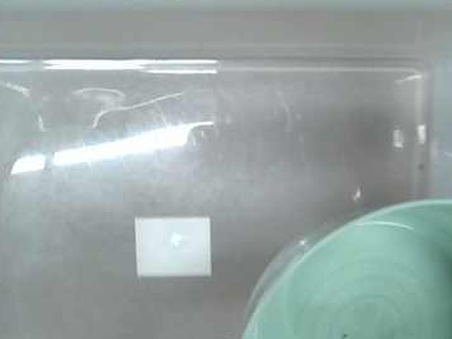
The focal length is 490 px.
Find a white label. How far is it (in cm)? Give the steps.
Position in the image: (172, 245)
Opposite edges: (136, 246), (210, 246)
Apparent span = 210 − 136 = 74 px
Real span ≈ 4.5 cm
Depth = focal length × real span ÷ apparent span = 490 × 4.5 ÷ 74 = 29.8 cm
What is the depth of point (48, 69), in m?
0.279
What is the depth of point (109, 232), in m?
0.294
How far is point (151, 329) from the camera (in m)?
0.303
